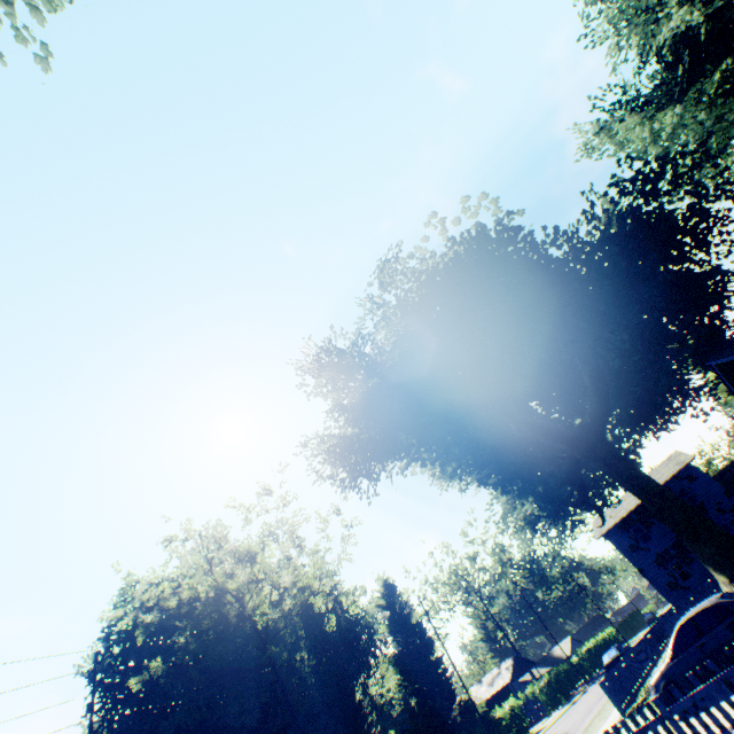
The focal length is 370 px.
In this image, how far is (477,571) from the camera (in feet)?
233

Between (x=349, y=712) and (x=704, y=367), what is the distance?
67582 millimetres

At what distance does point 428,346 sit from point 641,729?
63.5 ft

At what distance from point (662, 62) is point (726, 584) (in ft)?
125

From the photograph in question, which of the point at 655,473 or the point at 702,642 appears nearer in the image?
the point at 702,642

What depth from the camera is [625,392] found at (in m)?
23.5

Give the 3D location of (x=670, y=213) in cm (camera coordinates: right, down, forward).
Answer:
(1611, -813, 1948)

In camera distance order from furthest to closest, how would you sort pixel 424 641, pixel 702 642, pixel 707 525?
pixel 424 641 → pixel 707 525 → pixel 702 642

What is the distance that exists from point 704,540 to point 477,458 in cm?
1181

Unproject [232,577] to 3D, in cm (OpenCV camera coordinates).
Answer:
(-976, 1524, 2658)

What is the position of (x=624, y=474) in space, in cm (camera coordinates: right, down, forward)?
(1549, 645, 2208)

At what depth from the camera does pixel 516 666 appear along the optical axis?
5197cm

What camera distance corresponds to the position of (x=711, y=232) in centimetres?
1859

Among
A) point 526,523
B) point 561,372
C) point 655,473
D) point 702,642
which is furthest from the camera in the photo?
point 655,473

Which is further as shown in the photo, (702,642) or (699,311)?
(699,311)

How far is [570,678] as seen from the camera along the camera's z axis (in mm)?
55844

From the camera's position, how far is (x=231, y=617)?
26.2 m

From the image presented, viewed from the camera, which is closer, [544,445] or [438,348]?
[438,348]

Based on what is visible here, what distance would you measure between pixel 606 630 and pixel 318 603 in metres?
64.3

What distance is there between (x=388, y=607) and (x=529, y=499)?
83.6 feet

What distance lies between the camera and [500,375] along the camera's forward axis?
17.8m

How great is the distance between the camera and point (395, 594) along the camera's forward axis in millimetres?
43406

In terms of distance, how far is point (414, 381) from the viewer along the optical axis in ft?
80.4
